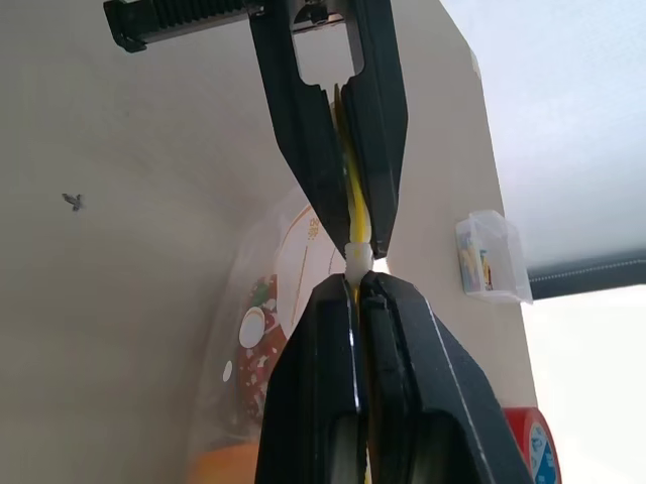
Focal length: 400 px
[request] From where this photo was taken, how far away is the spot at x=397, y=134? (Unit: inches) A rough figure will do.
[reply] roughly 4 in
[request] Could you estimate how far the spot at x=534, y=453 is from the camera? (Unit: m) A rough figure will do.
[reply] roughly 0.38 m
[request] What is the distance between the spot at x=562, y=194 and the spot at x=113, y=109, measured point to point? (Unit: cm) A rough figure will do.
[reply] roughly 92 cm
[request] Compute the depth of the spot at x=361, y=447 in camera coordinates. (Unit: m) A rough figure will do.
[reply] roughly 0.06 m
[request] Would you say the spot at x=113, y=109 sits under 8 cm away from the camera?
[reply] no
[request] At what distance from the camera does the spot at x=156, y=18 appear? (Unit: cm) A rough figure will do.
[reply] roughly 11 cm
